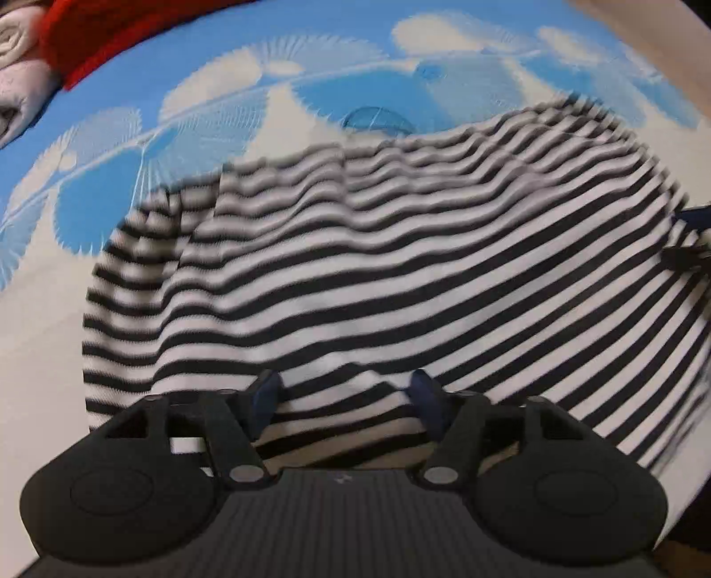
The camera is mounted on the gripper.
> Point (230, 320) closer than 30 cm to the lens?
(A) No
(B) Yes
B
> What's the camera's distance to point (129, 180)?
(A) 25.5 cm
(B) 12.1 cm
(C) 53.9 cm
A
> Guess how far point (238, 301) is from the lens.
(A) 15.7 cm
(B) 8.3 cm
A
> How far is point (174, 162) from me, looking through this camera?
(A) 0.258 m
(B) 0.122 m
A
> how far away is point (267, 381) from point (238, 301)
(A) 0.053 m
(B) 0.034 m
A
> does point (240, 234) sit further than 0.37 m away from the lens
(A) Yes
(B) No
B
